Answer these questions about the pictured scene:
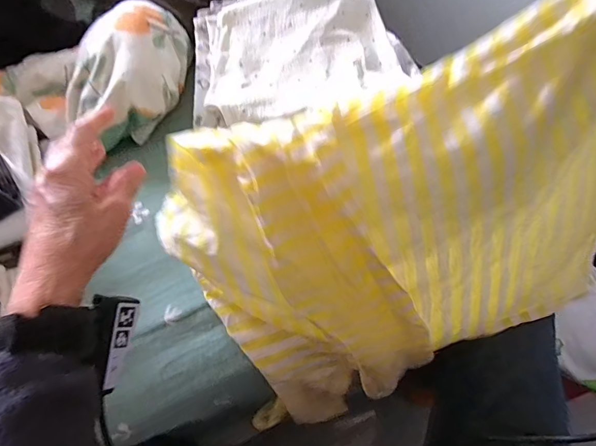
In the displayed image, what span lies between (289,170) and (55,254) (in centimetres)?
19.4

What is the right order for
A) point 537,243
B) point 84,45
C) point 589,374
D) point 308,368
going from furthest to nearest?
point 589,374 > point 84,45 > point 308,368 > point 537,243

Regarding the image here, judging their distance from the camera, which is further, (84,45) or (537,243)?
(84,45)

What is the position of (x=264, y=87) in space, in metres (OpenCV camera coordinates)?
(-0.050, -0.197, 0.595)

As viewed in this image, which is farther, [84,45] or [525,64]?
[84,45]

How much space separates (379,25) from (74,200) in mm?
551

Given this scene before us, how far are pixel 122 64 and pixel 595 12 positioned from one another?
514mm

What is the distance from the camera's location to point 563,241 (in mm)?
443

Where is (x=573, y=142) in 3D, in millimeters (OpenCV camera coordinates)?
(254, -74, 382)

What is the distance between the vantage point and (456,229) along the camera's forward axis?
1.252ft

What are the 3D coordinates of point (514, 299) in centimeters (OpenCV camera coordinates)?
(24.9, 9.0, 46.8)

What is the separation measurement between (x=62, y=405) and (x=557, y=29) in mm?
469

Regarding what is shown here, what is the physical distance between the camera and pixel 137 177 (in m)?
0.319

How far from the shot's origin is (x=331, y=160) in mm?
357

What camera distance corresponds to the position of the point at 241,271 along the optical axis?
398mm

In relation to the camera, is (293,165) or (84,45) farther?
(84,45)

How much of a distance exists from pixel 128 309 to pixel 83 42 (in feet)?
1.531

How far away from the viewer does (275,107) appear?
0.566m

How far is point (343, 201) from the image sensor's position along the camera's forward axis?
35.7cm

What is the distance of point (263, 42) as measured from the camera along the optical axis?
63.5cm

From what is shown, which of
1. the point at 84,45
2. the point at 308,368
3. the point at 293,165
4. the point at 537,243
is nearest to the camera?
the point at 293,165

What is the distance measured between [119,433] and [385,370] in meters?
0.312

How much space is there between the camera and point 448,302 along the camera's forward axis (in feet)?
1.420
